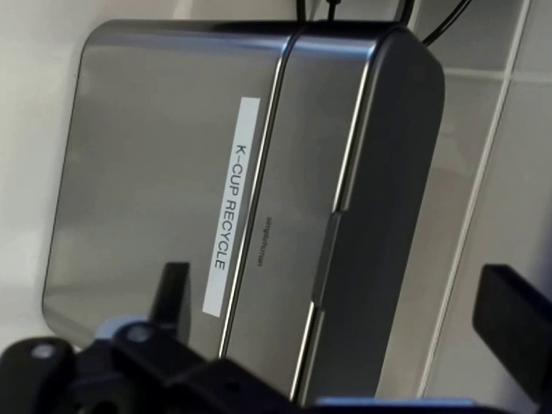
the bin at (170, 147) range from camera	313mm
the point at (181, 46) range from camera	315mm
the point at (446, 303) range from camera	519mm
